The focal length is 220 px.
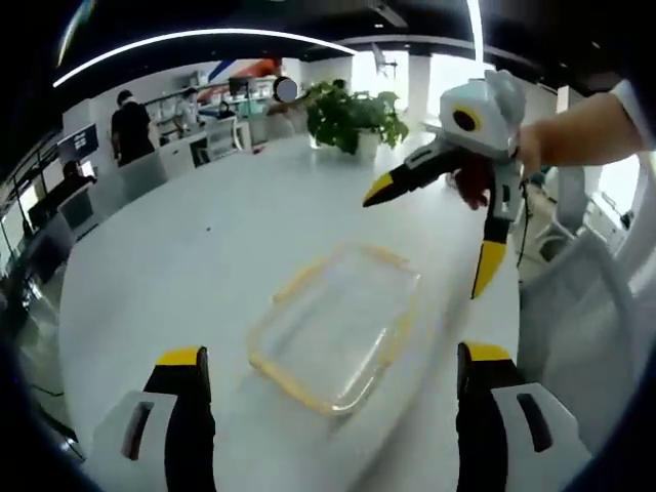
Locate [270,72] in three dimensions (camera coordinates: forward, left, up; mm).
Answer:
(4155, 1661, 4553)

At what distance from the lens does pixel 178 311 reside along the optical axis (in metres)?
0.249

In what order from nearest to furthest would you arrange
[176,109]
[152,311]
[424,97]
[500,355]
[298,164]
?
[500,355] < [152,311] < [298,164] < [176,109] < [424,97]

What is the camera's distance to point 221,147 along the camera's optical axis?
7.915 ft

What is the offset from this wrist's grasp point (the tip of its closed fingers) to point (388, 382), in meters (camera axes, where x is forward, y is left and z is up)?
(0.065, -0.060, -0.091)

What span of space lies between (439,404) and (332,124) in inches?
30.89

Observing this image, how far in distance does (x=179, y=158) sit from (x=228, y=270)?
268.6 centimetres

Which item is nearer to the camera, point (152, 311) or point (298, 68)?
point (152, 311)

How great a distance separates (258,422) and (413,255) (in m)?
0.324

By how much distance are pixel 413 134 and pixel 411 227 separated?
4.393 feet

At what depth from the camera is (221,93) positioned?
353.0 cm

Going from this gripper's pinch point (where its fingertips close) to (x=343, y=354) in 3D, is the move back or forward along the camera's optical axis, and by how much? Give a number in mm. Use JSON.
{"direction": "forward", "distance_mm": 94}

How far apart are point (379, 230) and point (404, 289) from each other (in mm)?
146

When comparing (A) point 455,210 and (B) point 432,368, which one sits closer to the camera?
(B) point 432,368

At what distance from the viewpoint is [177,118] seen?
10.053 feet

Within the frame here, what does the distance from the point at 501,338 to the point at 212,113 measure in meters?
5.425

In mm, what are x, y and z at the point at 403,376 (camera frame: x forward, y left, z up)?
(194, -74, -139)

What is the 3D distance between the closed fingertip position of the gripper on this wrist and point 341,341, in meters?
0.122

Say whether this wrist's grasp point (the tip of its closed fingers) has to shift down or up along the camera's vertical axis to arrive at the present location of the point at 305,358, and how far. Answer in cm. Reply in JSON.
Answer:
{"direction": "down", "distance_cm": 7.1}

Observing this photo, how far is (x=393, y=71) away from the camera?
1704 millimetres

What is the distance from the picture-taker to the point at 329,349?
0.734 feet

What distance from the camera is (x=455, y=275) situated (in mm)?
309

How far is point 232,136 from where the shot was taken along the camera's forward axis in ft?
8.000

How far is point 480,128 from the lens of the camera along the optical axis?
12.8cm

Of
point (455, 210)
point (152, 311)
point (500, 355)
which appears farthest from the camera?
point (455, 210)

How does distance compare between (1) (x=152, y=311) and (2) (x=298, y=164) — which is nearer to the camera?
(1) (x=152, y=311)

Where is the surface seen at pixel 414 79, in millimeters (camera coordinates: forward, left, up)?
(3879, -1976, 4078)
